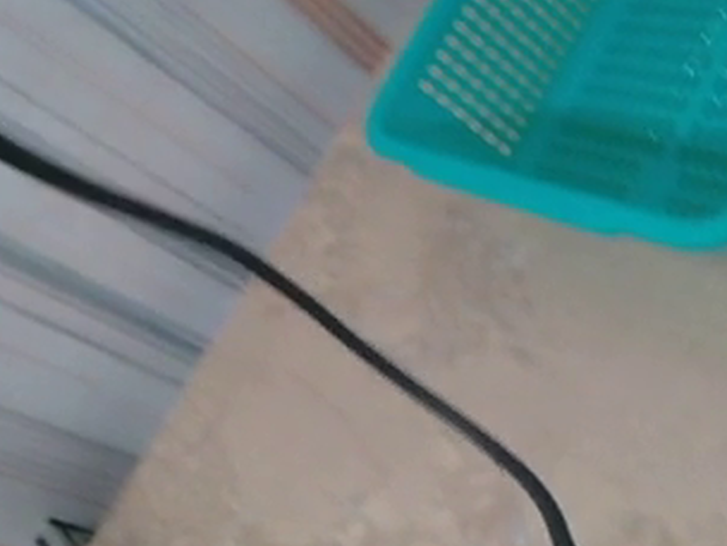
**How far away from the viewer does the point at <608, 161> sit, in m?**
Depth: 0.553m.

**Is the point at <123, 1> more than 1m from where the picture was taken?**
No

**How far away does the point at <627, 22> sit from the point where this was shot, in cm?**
Maybe 59.1cm.

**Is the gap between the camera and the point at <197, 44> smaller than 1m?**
Yes

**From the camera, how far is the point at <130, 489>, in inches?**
Roughly 28.8in.

